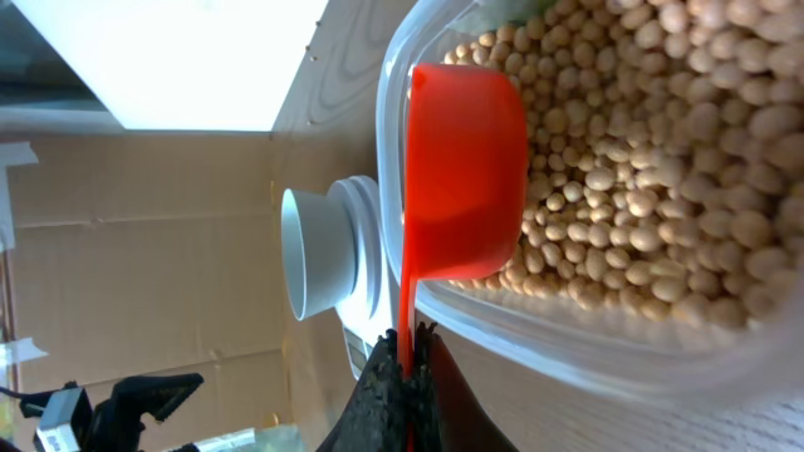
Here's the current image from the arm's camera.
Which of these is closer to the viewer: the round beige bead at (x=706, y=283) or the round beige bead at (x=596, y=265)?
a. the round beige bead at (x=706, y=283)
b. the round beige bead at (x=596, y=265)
a
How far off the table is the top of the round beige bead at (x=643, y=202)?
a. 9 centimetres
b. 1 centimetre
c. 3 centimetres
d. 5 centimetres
d
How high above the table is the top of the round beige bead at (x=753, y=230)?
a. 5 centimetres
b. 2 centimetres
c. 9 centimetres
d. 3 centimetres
a
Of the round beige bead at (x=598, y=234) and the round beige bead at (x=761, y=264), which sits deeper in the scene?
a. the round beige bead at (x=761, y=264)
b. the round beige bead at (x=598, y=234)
b
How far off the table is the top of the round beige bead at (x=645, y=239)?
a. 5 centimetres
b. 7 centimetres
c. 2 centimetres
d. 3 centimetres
a
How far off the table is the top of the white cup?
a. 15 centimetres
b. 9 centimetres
b
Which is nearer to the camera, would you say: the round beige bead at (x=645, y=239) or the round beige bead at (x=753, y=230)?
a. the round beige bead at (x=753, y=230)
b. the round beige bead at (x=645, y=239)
a
